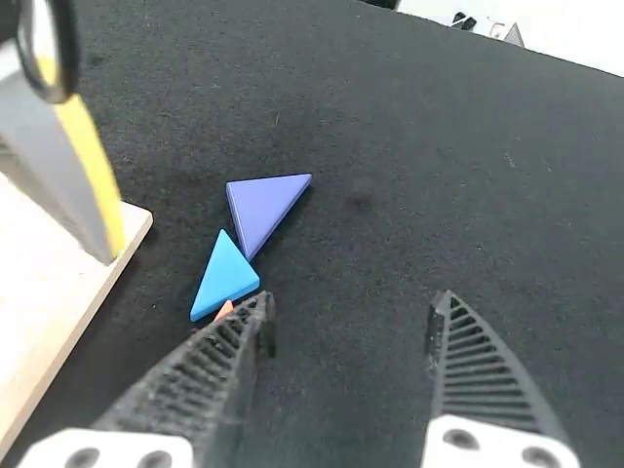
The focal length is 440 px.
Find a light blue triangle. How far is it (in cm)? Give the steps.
Position in the image: (226, 278)
Edges: (204, 274), (252, 291)
Size in the image = sqrt((252 - 204)^2 + (291 - 274)^2) = 51 px
Physical size ≈ 2.2 cm
Distance = focal length * physical size / size in the image = 440 * 2.2 / 51 = 19.0 cm
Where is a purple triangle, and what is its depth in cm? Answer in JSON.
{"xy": [264, 205], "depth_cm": 21.9}
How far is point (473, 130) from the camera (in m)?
0.29
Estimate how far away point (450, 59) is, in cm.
33.4
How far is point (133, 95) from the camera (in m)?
0.26
